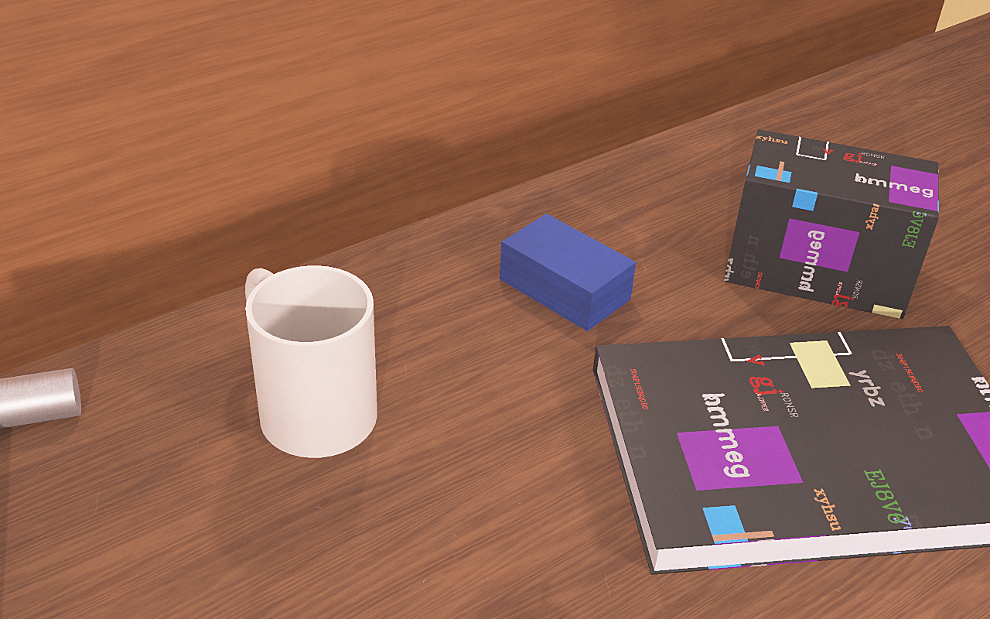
Straight-line distance, the book at (800, 446) to the block at (567, 271)?
18.1cm
Depth to the book at (800, 446), please.
61.9cm
How much is the distance from the point at (20, 279) to the box at (834, 223)?
63.8cm
At what distance from the camera does the block at (567, 271) appear?
71.4cm
How much distance separates the camera from the point at (889, 364)?
67.3cm
Order the box at (834, 223) and the mug at (315, 377) by distance to the camera: which is closest?
The mug
In this picture, how far from the camera is the point at (20, 279)?
93.3cm
